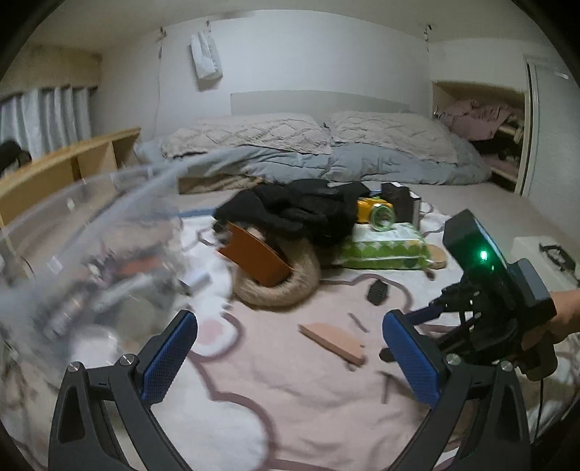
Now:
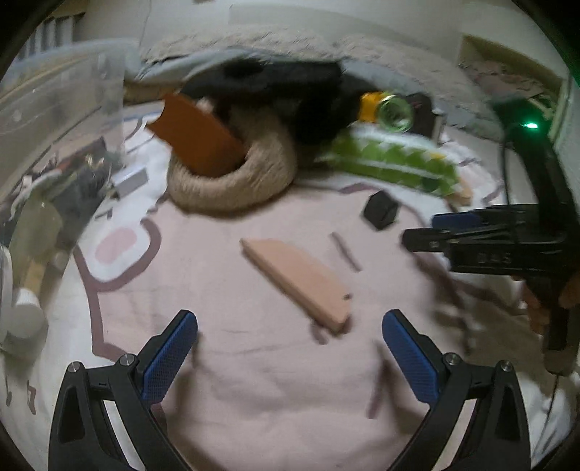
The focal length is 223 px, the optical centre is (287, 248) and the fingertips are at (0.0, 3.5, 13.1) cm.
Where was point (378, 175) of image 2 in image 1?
[374, 266]
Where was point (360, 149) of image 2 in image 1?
[360, 251]
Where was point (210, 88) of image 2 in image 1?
[257, 220]
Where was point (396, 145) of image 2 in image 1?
[384, 243]
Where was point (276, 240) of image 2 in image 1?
[319, 322]
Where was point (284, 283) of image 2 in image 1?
[327, 344]
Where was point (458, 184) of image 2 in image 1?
[431, 258]
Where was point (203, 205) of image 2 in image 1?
[269, 304]
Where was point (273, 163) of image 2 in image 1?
[309, 275]
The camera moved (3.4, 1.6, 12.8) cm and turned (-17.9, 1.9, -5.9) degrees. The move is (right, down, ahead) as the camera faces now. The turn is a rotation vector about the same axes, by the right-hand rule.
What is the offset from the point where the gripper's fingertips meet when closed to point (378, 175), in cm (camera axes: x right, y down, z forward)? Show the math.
In image 1: (374, 266)
Lens distortion: too large to triangulate
Depth ~ 22.9 cm
Right of the camera ~ 10.4 cm
Down from the camera ~ -8.3 cm
From the fingertips = (right, down, depth) - fingertips = (10.4, -8.3, 22.9) - (0.0, 3.5, 13.1) = (10.4, -11.8, 9.8) cm
Would the fingertips close on that exact spot? no
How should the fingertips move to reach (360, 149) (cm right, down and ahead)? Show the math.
In image 1: (360, 251)
Lens distortion: too large to triangulate
Depth ~ 21.8 cm
Right of the camera ~ 7.9 cm
Down from the camera ~ -10.8 cm
From the fingertips = (right, down, depth) - fingertips = (7.9, -10.8, 21.8) - (0.0, 3.5, 13.1) = (7.9, -14.3, 8.7) cm
Would the fingertips close on that exact spot? no
